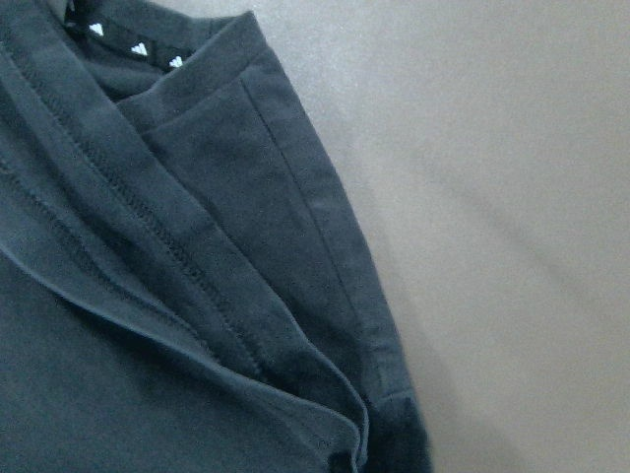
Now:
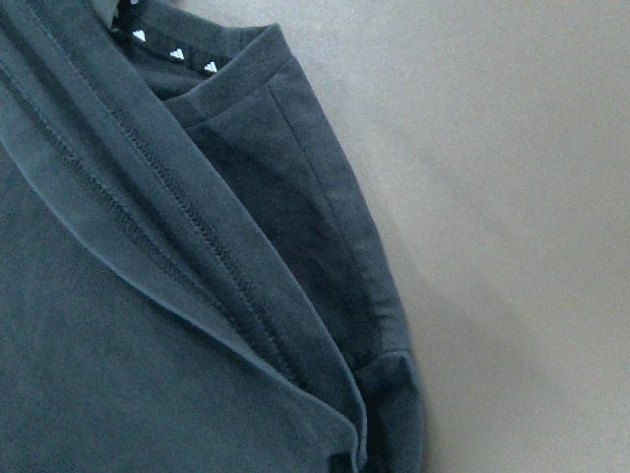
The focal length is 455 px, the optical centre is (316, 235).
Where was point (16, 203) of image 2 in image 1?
out of view
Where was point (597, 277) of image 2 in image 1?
out of view
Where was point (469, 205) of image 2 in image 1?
[508, 232]
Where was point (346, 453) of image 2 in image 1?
moved
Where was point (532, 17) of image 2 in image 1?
[572, 15]
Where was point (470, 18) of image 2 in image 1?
[500, 17]
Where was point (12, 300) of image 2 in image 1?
out of view
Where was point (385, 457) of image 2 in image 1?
out of view
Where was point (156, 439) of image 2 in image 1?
out of view
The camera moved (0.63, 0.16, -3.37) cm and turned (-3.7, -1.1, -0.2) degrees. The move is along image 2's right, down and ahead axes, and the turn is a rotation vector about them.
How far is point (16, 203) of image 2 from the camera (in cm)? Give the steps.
In image 1: out of view, so can't triangulate
Estimated depth: about 21.8 cm
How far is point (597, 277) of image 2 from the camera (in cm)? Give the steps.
In image 1: out of view, so can't triangulate
Estimated depth: about 18.3 cm
